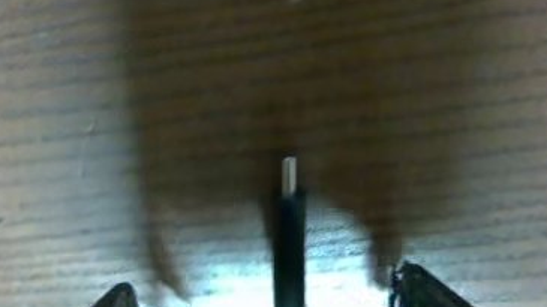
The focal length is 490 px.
Depth of point (403, 111) from the viewer, in m? Reply in plain English.
That's 0.094 m.
Depth estimate for point (312, 190), please. Report lengths in m. Reply in plain English.
Approximately 0.100 m.
How far from point (403, 111) is point (312, 190), in m? Reply in plain English.
Approximately 0.024 m.
Find the distance between point (375, 65) and the camera. Report lengths in m. Reply in plain English.
0.092 m.
How far away does point (9, 304) sit from the point where this was shot, in m? Reply in plain English.
Its depth is about 0.111 m.
Tell me how far into the scene point (534, 285) sits, measured from the camera. Report lengths in m. Reply in plain English.
Roughly 0.105 m.
depth of point (448, 159)
Report lengths in m. Reply in plain English.
The camera is 0.097 m from point (448, 159).
i need the depth for point (439, 169)
Report lengths in m. Reply in plain English.
That's 0.098 m.
